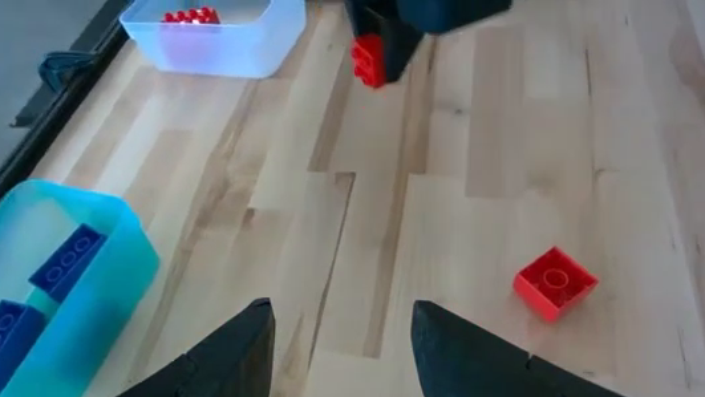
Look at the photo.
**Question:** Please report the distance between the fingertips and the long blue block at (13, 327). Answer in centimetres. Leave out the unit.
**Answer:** 31.5

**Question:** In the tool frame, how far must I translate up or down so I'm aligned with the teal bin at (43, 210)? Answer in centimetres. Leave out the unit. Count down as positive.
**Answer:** 4.3

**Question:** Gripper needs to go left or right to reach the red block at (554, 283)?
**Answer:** right

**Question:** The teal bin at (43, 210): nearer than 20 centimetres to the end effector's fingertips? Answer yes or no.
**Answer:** No

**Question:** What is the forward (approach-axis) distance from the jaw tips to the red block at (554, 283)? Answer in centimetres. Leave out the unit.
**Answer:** 14.2

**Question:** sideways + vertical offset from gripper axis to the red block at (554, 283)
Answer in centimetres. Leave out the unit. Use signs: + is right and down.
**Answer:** (14.2, 5.7)

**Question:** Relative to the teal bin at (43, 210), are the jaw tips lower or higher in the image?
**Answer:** Lower

